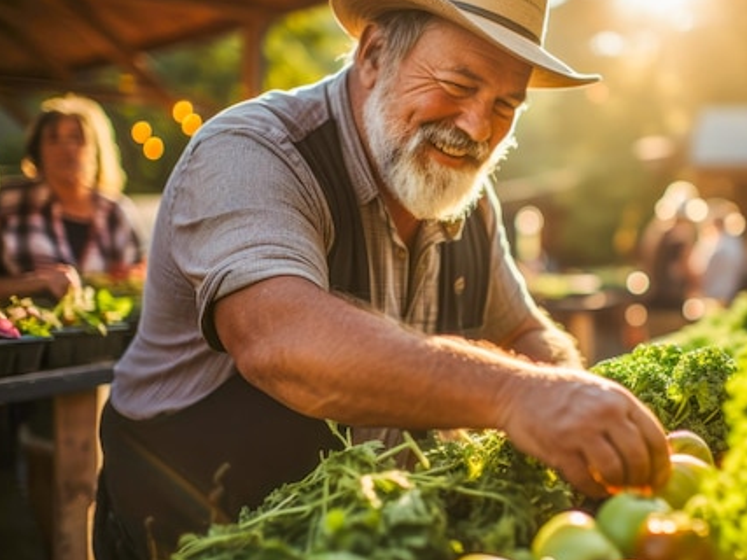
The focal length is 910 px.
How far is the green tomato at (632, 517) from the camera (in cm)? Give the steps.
Opposite edges: (661, 498), (617, 548)
Actual size ~ 10.1 cm
Size in pixels = sqrt((661 - 617)**2 + (548 - 498)**2) = 67 px
Depth = focal length * actual size / size in pixels = 910 * 10.1 / 67 = 137.2 cm
